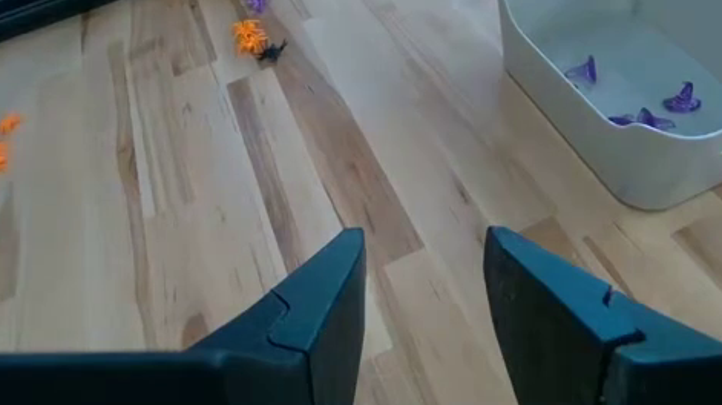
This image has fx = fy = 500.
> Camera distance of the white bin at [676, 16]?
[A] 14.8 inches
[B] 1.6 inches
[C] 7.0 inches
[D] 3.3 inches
A
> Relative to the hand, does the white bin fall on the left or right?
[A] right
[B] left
A
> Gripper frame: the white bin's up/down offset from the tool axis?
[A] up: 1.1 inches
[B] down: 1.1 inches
A
